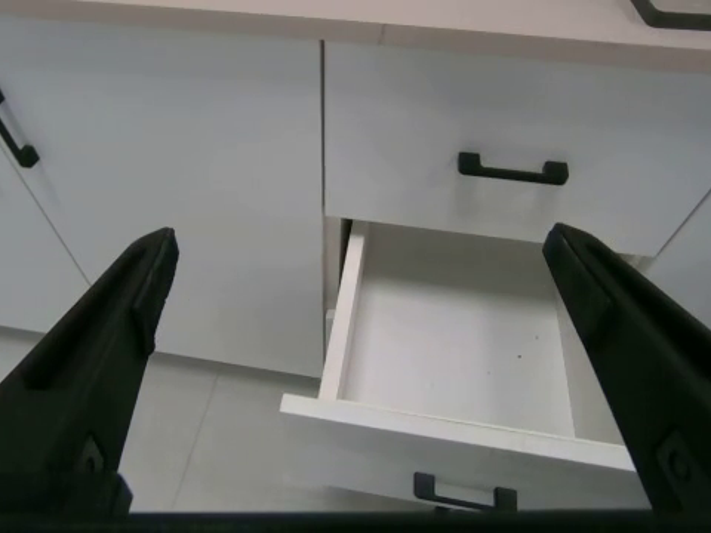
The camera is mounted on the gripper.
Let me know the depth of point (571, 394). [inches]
25.3in
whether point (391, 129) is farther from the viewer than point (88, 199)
no
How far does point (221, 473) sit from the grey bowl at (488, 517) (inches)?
No grey bowl in view, so I can't say.
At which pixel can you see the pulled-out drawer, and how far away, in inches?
(451, 341), 27.0in
